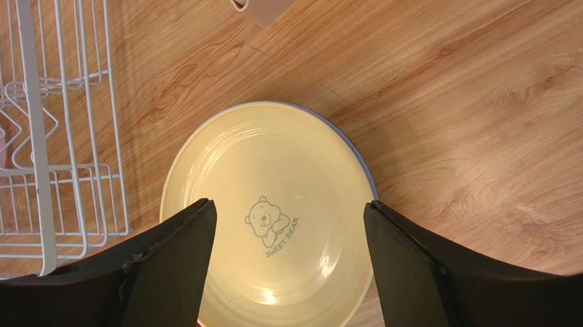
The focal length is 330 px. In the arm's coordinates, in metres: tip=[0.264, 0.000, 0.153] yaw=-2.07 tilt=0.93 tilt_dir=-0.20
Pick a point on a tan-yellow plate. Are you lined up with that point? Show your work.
Tan-yellow plate: pixel (273, 293)
Going straight down, the gripper lands at: (349, 187)
Error right in the image ≈ -0.068 m
Error up in the image ≈ -0.096 m
Image right, in the arm's axes = (cos(yaw), sin(yaw)) = (cos(-2.07), sin(-2.07)) = (-0.479, -0.878)
Image up, in the arm's axes = (-sin(yaw), cos(yaw)) = (0.878, -0.479)
Move = error right × image right + error up × image up = -0.068 × (-0.479, -0.878) + (-0.096) × (0.878, -0.479) = (-0.052, 0.106) m
Target = tip + move = (0.264, 0.000) + (-0.052, 0.106) = (0.212, 0.106) m
Distance to move = √((-0.052)² + 0.106²) = 0.118 m
Lined up (within 0.02 m)? 0.118 ≥ 0.02, so no
